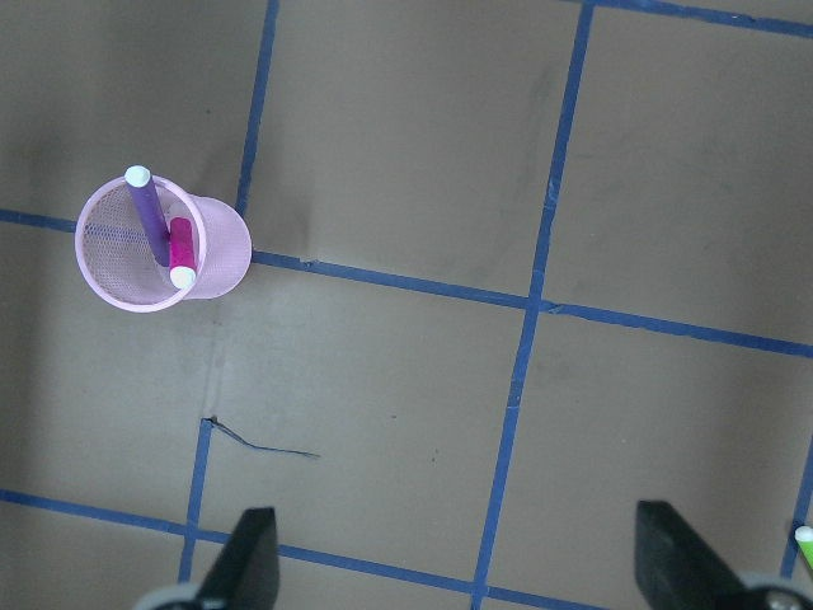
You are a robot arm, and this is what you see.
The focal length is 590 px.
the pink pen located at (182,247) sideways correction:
164mm to the left
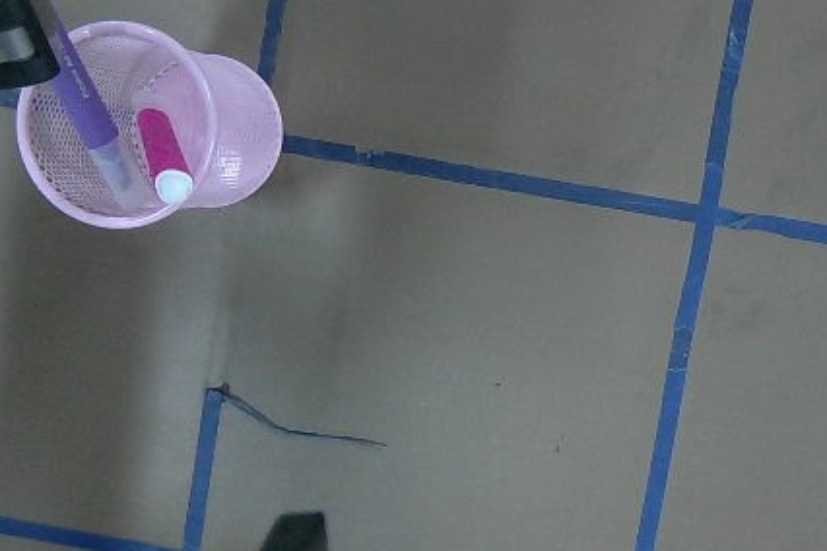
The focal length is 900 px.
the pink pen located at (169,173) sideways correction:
163mm to the left
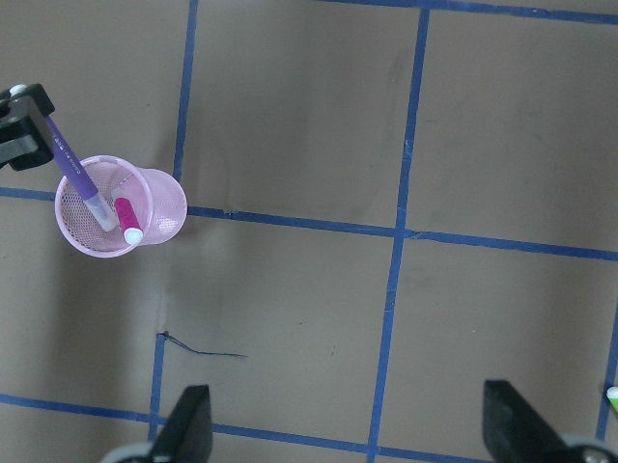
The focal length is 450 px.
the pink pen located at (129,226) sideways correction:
168mm to the left
